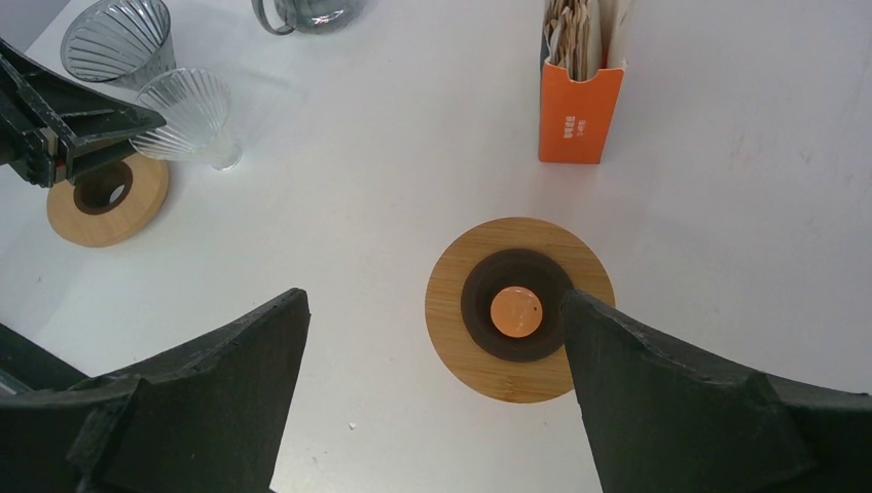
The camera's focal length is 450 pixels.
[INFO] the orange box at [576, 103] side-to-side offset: Right: 10.2 cm.
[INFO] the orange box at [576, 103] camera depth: 32.3 cm.
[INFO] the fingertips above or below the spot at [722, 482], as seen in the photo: Above.
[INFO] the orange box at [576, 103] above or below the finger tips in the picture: Above.
